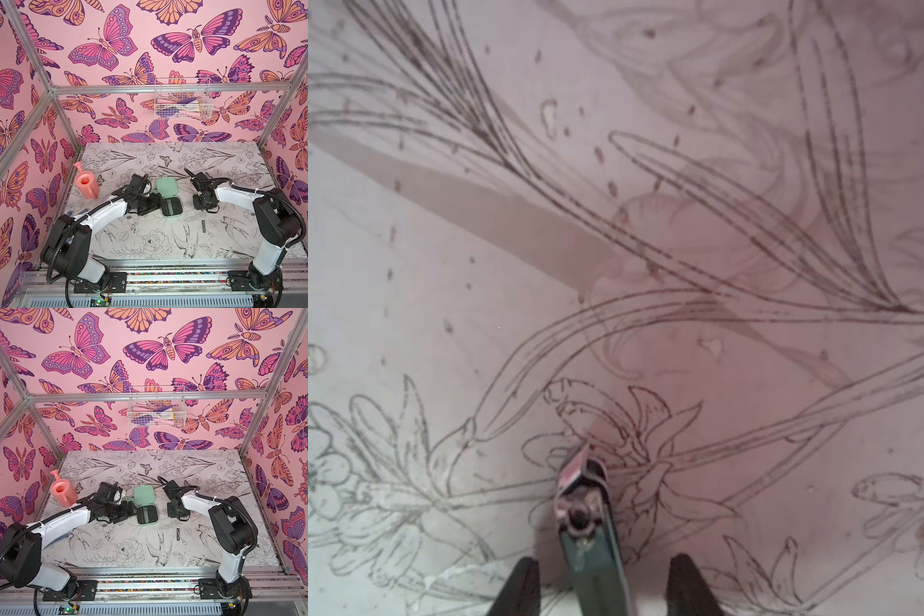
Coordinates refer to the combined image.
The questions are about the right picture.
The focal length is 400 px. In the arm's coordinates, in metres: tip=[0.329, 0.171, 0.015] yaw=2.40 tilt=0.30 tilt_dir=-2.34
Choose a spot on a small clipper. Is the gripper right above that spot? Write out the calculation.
Small clipper: pixel (598, 585)
Spot straight below the gripper: (607, 581)
Gap right in the image ≈ -0.002 m
Gap up in the image ≈ 0.004 m
Image right, in the arm's axes = (cos(yaw), sin(yaw)) = (cos(2.40), sin(2.40)) = (-0.737, 0.675)
Image up, in the arm's axes = (-sin(yaw), cos(yaw)) = (-0.675, -0.737)
Move = gap right * image right + gap up * image up = -0.002 * (-0.737, 0.675) + 0.004 * (-0.675, -0.737) = (-0.001, -0.004) m
Goal = tip + move = (0.329, 0.171) + (-0.001, -0.004) = (0.328, 0.167) m
Length of the move = sqrt((-0.001)^2 + (-0.004)^2) = 0.004 m
Lined up (within 0.02 m)? 0.004 < 0.02, so yes
